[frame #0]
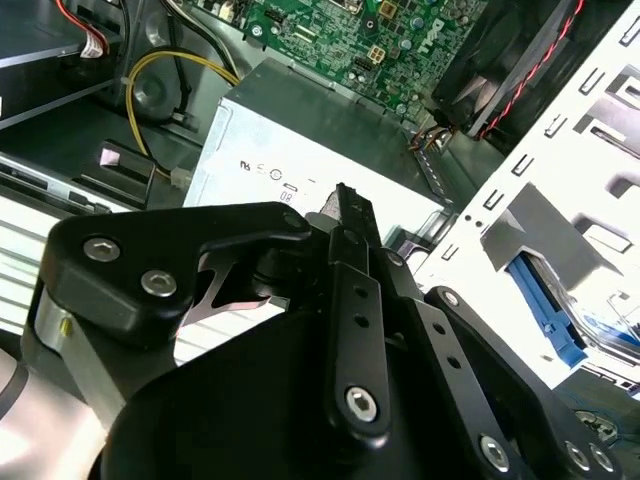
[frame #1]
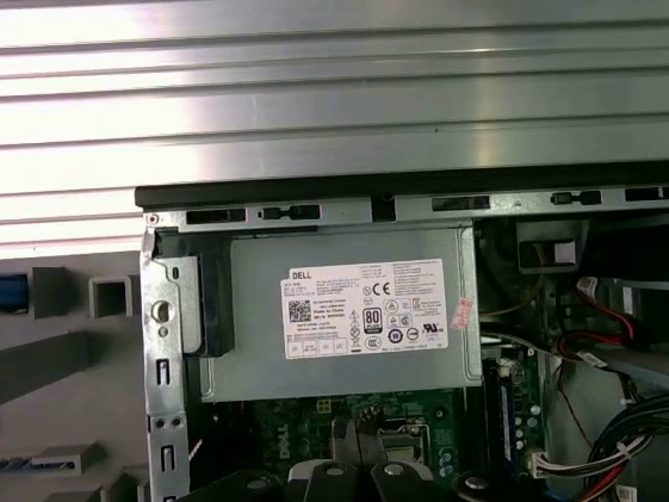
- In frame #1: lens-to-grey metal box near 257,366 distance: 8.7 inches.
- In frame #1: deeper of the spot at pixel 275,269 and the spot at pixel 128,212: The spot at pixel 128,212.
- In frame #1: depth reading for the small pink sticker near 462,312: 8.9 inches.
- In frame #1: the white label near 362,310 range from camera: 8.8 inches.
